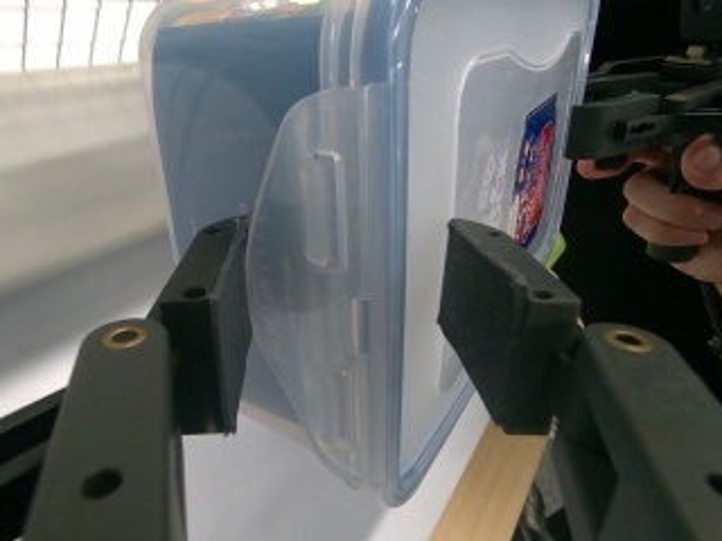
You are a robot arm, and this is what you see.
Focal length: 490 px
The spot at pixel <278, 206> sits 0.120 meters from the camera.
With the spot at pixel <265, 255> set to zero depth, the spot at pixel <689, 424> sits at -0.068 meters.
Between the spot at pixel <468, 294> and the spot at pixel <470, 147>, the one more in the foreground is the spot at pixel <468, 294>.
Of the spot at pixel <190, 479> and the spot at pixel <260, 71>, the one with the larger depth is the spot at pixel <190, 479>.
